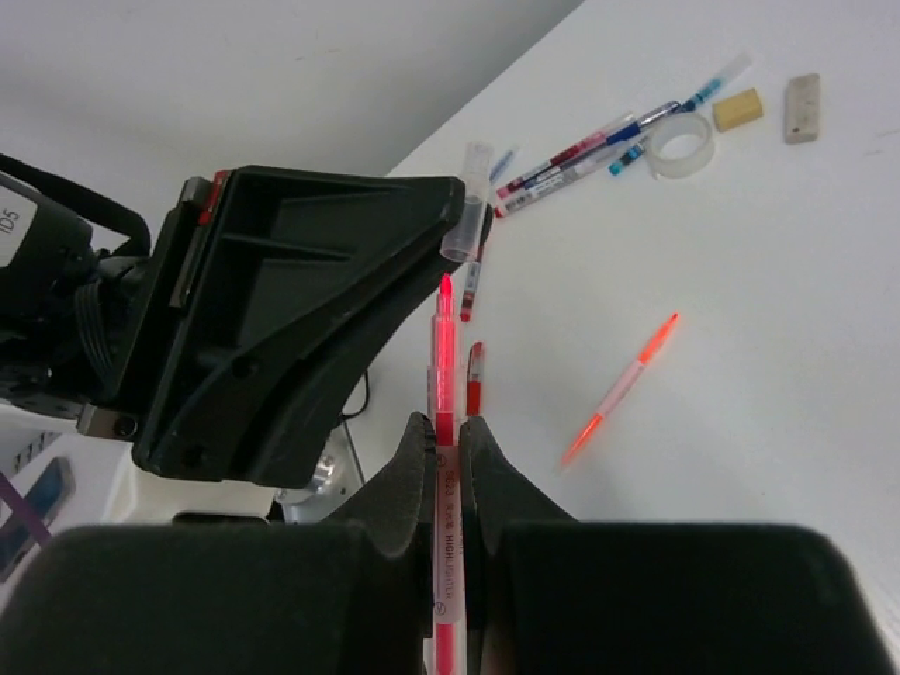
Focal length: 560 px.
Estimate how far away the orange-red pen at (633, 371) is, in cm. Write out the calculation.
Actual span ≈ 13.7 cm
Edge pixels: (563, 462), (678, 314)
Span in pixels = √((678 - 563)² + (462 - 314)²) = 187 px
Depth = focal length × actual span / span in pixels = 560 × 13.7 / 187 = 41.0 cm
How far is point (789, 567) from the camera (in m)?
0.033
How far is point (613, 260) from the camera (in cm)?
44.7
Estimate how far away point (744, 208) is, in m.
0.407
